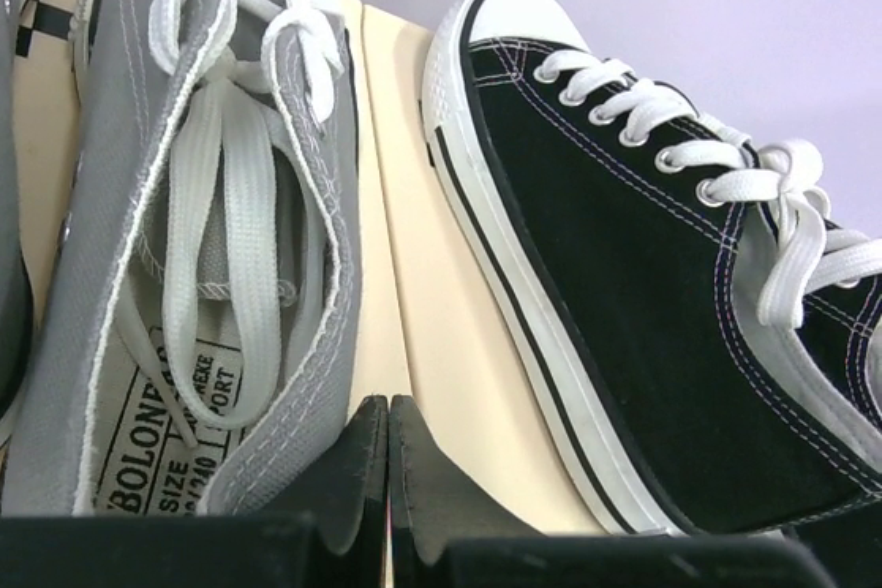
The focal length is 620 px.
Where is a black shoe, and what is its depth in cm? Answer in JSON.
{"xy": [689, 309], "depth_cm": 18.7}
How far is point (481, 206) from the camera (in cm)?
23.1
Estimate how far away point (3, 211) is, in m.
0.105
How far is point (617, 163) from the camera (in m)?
0.208
